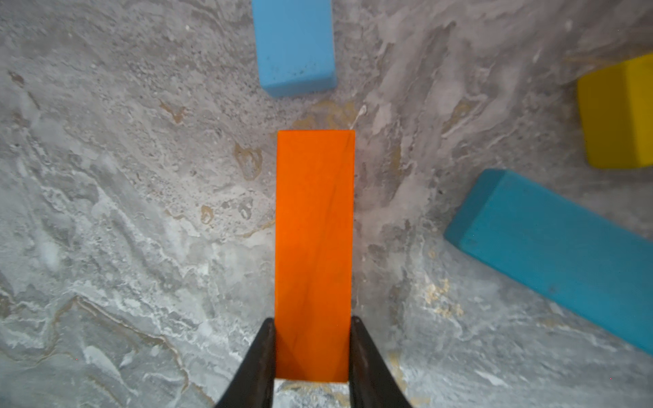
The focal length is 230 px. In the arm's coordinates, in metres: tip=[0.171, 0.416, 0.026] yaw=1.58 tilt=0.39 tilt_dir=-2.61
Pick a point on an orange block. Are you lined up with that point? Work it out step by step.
Orange block: pixel (325, 302)
Where the gripper would land: (315, 331)
Offset right in the image ≈ 0.005 m
Offset up in the image ≈ 0.018 m
Image right, in the arm's axes = (cos(yaw), sin(yaw)) = (cos(1.58), sin(1.58)) = (-0.009, 1.000)
Image up, in the arm's axes = (-sin(yaw), cos(yaw)) = (-1.000, -0.009)
Move = offset right × image right + offset up × image up = 0.005 × (-0.009, 1.000) + 0.018 × (-1.000, -0.009) = (-0.018, 0.005) m
New position = tip + move = (0.171, 0.416) + (-0.018, 0.005) = (0.153, 0.421) m
Length of the move = √((-0.018)² + 0.005²) = 0.019 m
Lined up (within 0.02 m)? 0.019 < 0.02, so yes
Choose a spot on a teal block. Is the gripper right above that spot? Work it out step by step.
Teal block: pixel (545, 241)
Where the gripper would land: (315, 331)
Offset right in the image ≈ 0.077 m
Offset up in the image ≈ 0.041 m
Image right, in the arm's axes = (cos(yaw), sin(yaw)) = (cos(1.58), sin(1.58)) = (-0.009, 1.000)
Image up, in the arm's axes = (-sin(yaw), cos(yaw)) = (-1.000, -0.009)
Move = offset right × image right + offset up × image up = 0.077 × (-0.009, 1.000) + 0.041 × (-1.000, -0.009) = (-0.042, 0.077) m
New position = tip + move = (0.171, 0.416) + (-0.042, 0.077) = (0.129, 0.493) m
Length of the move = √((-0.042)² + 0.077²) = 0.088 m
Lined up (within 0.02 m)? 0.088 ≥ 0.02, so no
